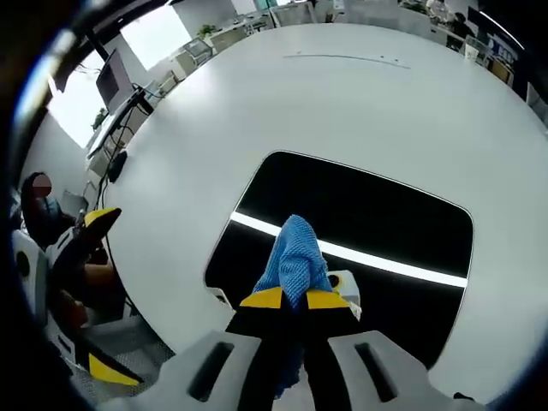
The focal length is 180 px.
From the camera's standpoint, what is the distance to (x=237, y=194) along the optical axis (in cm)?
18.3

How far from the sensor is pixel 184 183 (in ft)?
0.707

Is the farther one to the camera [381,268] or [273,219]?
[273,219]

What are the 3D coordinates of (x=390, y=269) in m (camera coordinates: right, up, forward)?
(0.082, -0.046, 0.115)

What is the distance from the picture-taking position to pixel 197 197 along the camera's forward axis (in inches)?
7.78

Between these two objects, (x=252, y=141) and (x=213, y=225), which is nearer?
(x=213, y=225)

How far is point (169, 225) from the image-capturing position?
193mm

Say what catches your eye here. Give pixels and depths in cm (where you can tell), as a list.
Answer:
- dark mirror (385, 218)
- blue cleaning cloth (293, 253): 10.6 cm
- big white counter (342, 104): 20.5 cm

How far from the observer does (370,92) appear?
20.5 centimetres

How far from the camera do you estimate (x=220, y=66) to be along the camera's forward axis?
43.3cm

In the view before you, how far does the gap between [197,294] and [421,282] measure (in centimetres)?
20.1

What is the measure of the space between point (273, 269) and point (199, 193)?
13.8 centimetres

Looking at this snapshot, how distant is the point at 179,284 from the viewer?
158 mm

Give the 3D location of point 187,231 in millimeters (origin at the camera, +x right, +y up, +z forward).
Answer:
(-109, -26, 182)

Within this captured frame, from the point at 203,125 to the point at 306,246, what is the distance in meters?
0.276

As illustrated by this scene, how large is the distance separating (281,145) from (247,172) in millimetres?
49

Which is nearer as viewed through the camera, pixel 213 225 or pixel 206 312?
pixel 206 312

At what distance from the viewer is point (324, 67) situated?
26.5 cm
